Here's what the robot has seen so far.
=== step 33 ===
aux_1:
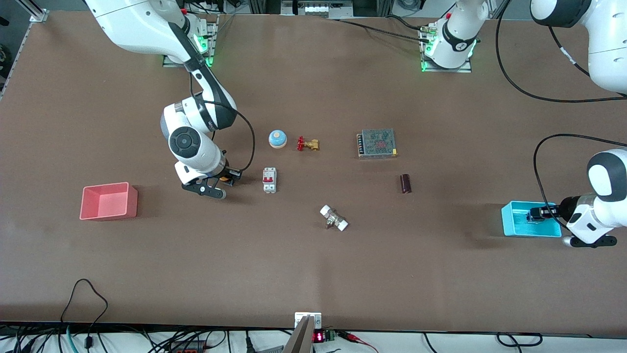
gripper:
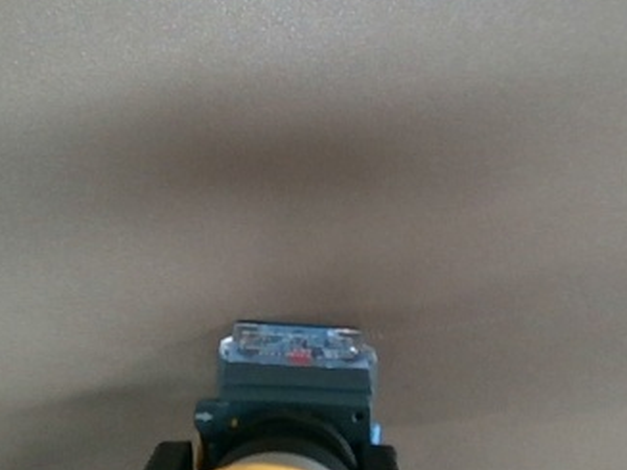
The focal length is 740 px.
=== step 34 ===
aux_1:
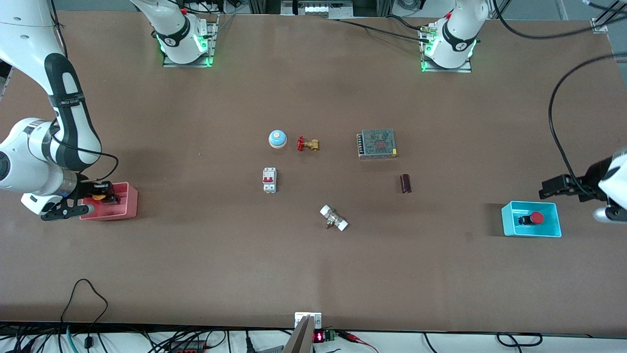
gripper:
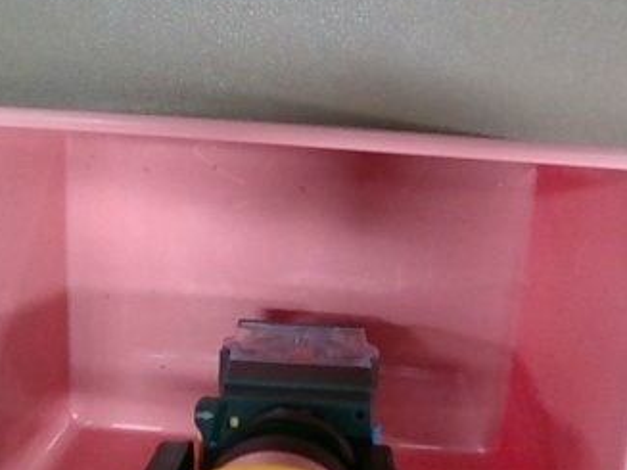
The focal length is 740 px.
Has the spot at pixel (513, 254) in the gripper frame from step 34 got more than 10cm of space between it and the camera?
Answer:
yes
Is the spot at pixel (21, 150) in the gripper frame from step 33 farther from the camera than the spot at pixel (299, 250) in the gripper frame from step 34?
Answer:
no
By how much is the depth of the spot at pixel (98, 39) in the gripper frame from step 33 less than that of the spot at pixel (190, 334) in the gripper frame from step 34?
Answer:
4.1cm
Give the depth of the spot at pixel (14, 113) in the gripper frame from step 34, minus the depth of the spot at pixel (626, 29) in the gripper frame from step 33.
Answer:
-4.2cm
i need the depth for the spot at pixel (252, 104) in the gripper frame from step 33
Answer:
17.5cm
